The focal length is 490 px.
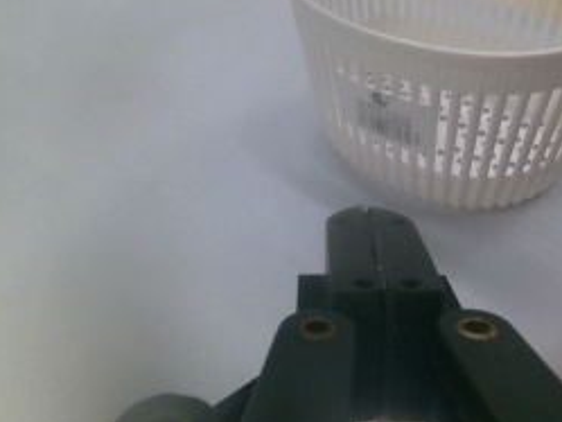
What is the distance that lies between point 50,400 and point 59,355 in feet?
0.069

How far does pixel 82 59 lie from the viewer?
0.385 meters

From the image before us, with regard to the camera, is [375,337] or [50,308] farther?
[50,308]

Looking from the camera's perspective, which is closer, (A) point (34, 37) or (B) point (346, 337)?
(B) point (346, 337)

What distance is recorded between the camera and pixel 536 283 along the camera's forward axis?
0.691 feet

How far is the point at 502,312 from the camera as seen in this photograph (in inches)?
8.12

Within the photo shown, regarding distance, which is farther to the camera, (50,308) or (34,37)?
(34,37)

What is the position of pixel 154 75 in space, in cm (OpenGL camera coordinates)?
(-8.8, 9.6, -35.7)

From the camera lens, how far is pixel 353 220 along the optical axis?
4.28 inches

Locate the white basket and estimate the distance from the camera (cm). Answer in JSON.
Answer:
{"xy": [481, 71], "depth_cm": 16.4}

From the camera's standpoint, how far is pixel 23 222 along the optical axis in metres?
0.295

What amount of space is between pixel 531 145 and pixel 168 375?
18.5cm

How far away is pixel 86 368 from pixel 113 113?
0.176 m

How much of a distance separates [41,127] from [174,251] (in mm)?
155

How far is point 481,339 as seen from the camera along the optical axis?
0.065m

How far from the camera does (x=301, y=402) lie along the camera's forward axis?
0.056 m

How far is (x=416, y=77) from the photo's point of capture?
0.178 metres

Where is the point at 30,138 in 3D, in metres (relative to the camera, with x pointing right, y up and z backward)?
(-0.165, 0.048, -0.340)
